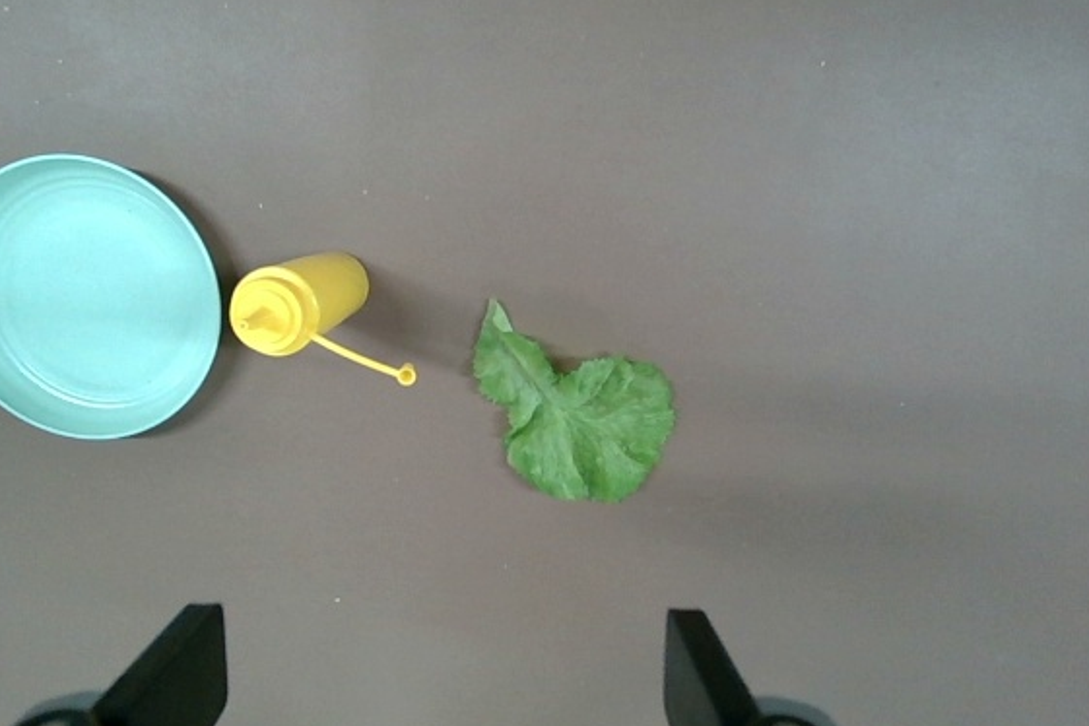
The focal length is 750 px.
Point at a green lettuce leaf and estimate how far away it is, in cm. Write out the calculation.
Position in the image: (594, 426)
Edge pixels: (477, 378), (660, 454)
Span in pixels = √((660 - 477)² + (454 - 378)²) = 198 px
True span ≈ 14.4 cm
Depth = focal length × true span / span in pixels = 750 × 14.4 / 198 = 54.5 cm
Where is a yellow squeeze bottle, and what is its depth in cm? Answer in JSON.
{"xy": [284, 309], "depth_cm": 38.5}
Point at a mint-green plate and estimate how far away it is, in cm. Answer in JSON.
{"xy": [76, 282], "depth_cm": 53.3}
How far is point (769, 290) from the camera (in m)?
0.525
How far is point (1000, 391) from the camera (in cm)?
53.5
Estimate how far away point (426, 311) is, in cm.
53.5
